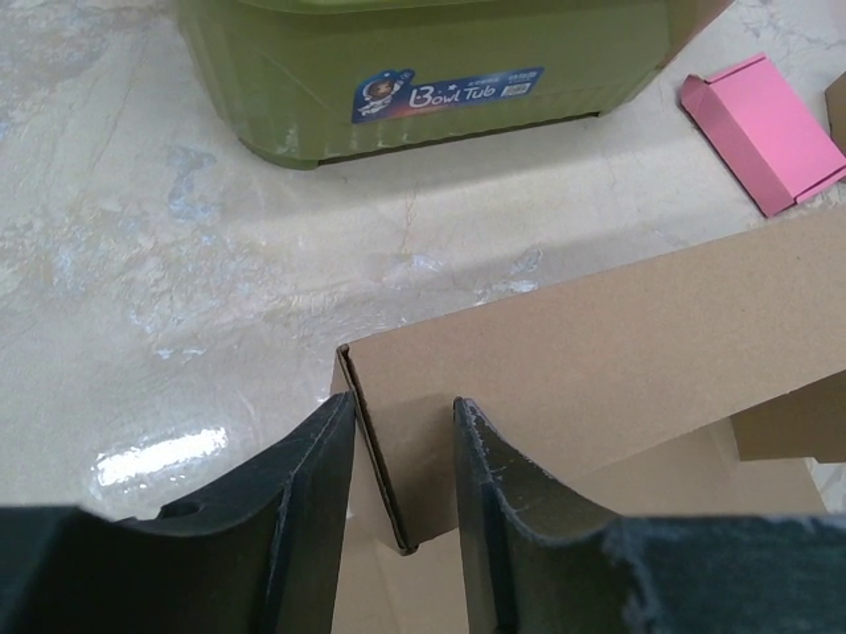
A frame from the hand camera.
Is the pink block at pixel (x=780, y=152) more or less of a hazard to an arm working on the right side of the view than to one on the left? More
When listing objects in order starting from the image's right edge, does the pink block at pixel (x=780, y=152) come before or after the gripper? Before
